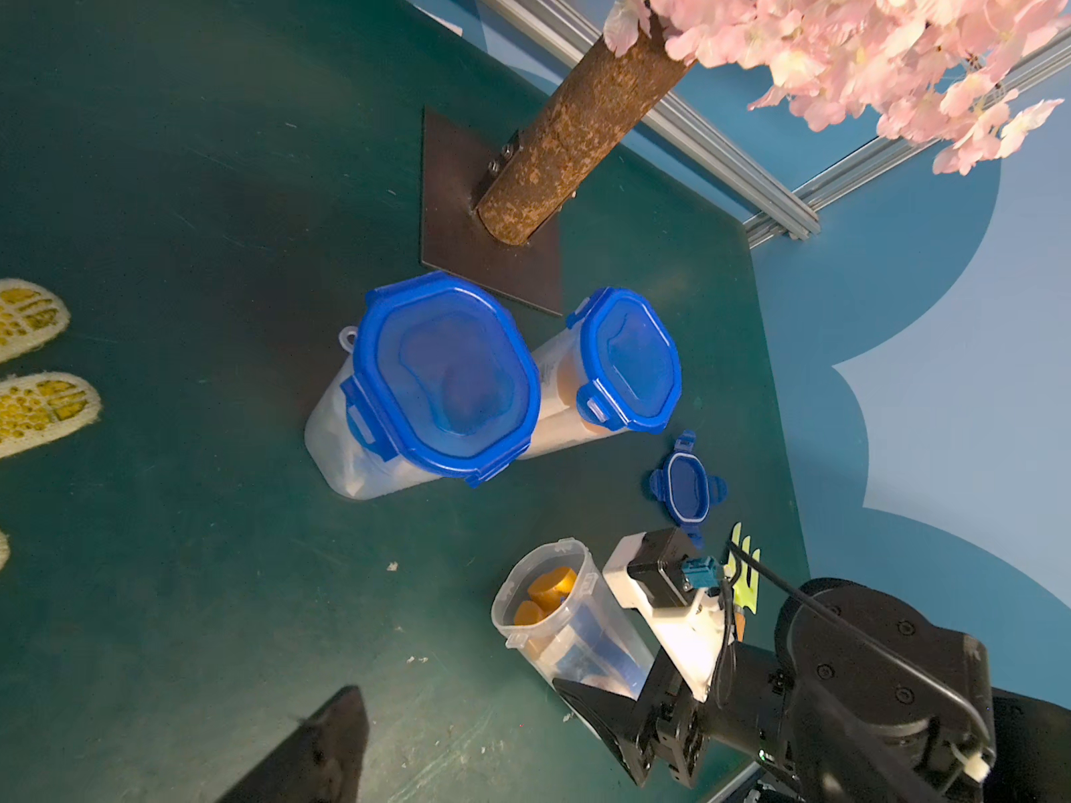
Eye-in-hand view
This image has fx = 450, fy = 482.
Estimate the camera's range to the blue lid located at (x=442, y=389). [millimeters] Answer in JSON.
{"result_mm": 196}
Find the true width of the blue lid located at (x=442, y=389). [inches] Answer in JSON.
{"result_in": 3.3}
